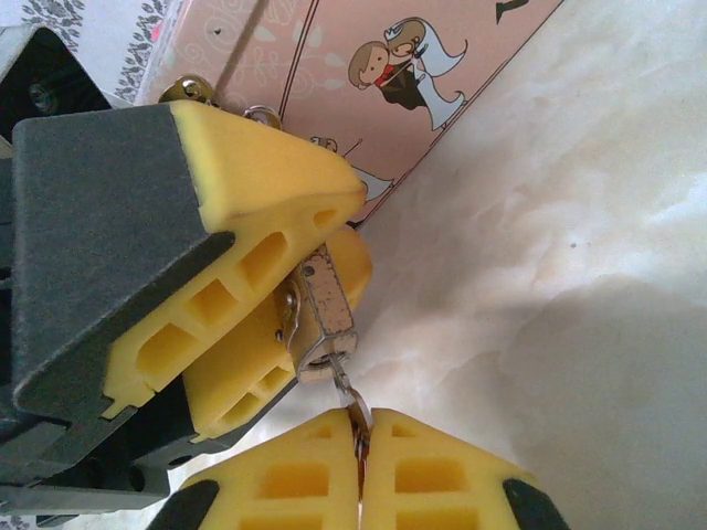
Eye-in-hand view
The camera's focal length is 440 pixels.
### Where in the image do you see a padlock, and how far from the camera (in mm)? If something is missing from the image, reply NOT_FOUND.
320,307, 90mm

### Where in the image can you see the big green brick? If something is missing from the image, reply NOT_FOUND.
NOT_FOUND

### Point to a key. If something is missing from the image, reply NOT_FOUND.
351,404

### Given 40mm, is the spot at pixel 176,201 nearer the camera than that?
no

